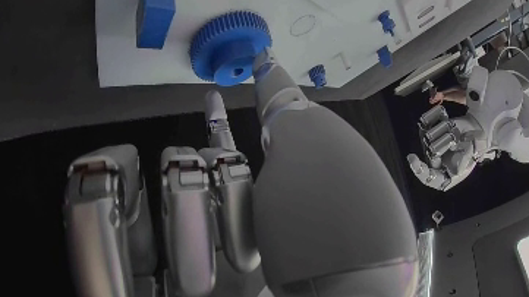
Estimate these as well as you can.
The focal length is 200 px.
Question: Using clock directions with 12 straight ahead, is the small blue block seen at x=156, y=3 nearer 9 o'clock or 3 o'clock for someone in front of the camera facing it?
Answer: 3 o'clock

Question: If you set aside whichever of the gear and the small blue block seen at x=156, y=3 is farther from the camera, is the gear what remains?
Answer: no

Question: If depth is the z coordinate along the optical axis, pointing away from the lens, is the depth of the small blue block seen at x=156, y=3 higher than that of the gear?
Answer: no

